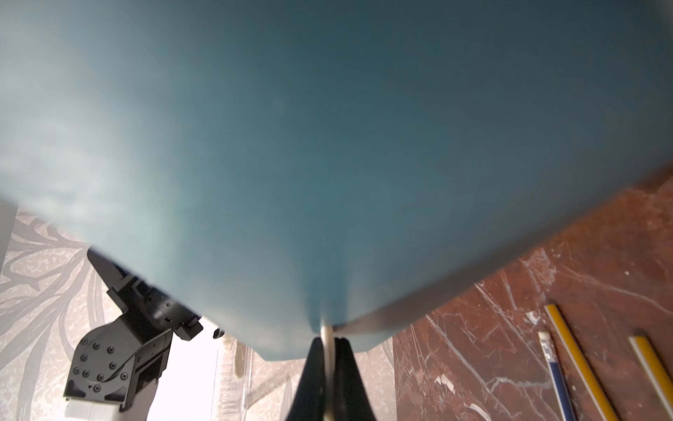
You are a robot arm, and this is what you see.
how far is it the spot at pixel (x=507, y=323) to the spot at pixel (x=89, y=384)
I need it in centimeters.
about 40.6 centimeters
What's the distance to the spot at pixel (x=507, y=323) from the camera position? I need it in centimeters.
about 22.9 centimeters
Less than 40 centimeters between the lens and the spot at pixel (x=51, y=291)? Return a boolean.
false
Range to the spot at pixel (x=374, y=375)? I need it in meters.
about 0.593 meters
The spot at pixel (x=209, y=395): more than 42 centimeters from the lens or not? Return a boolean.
true
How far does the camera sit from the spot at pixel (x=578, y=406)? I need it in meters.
about 0.168 meters
